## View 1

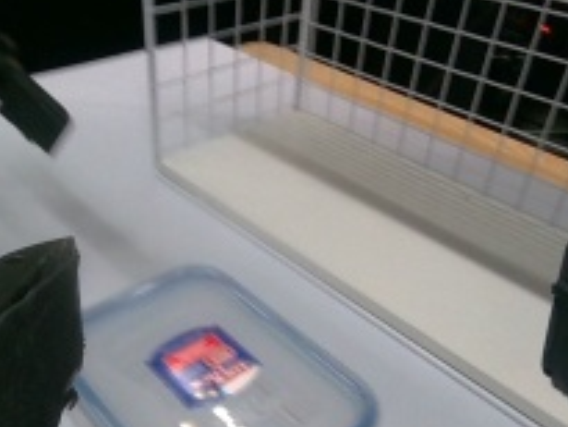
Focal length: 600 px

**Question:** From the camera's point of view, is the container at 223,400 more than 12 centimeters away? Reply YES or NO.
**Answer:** YES

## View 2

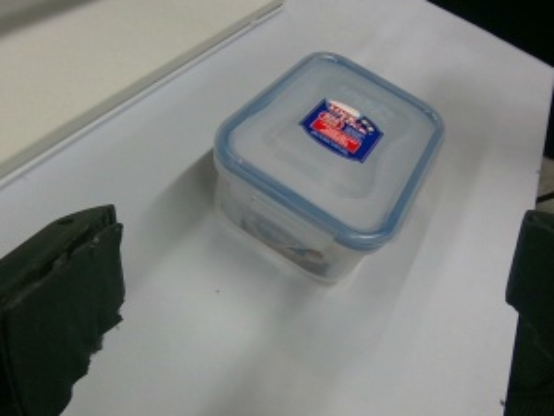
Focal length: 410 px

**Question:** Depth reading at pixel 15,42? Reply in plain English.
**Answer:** Seen from the camera, pixel 15,42 lies at a depth of 23.9 centimeters.

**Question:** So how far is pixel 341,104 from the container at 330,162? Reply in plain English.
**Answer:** The 3D distance between pixel 341,104 and the container at 330,162 comes to 4.5 centimeters.

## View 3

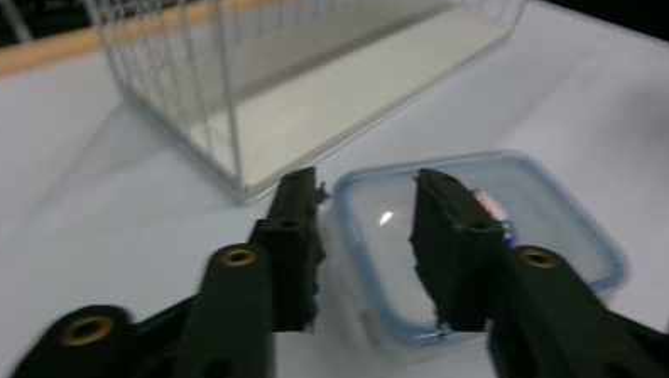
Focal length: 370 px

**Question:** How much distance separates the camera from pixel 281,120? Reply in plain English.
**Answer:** Pixel 281,120 is at a depth of 27.2 centimeters.

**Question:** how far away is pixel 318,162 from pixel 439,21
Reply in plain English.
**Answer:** The straight-line distance between pixel 439,21 and pixel 318,162 is 27.4 centimeters.

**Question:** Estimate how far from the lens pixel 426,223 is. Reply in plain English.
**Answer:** In camera coordinates, pixel 426,223 has a depth of 9.6 centimeters.

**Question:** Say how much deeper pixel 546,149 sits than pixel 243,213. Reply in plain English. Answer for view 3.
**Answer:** The additional distance from the camera to pixel 546,149, beyond pixel 243,213, is 7.3 centimeters.

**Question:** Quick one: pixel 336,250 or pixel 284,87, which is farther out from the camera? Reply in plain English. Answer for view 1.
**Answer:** Measured from the camera, the farther of pixel 284,87 and pixel 336,250 is pixel 284,87.

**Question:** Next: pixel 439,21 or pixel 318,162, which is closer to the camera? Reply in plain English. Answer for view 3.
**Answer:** Measured from the camera, the closer of pixel 439,21 and pixel 318,162 is pixel 318,162.

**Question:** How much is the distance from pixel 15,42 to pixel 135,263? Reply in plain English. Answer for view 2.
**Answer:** The distance from pixel 15,42 to pixel 135,263 is 15.9 centimeters.

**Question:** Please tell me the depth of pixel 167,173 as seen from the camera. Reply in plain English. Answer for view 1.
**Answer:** The camera sees pixel 167,173 at a depth of 44.8 centimeters.

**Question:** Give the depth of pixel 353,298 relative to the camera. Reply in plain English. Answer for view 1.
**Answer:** The camera sees pixel 353,298 at a depth of 34.8 centimeters.

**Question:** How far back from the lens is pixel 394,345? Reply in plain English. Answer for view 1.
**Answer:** Along the camera's viewing axis, pixel 394,345 is 32.8 centimeters out.

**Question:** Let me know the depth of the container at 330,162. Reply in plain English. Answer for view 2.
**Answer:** From where the picture was taken, the container at 330,162 is about 18.9 centimeters away.

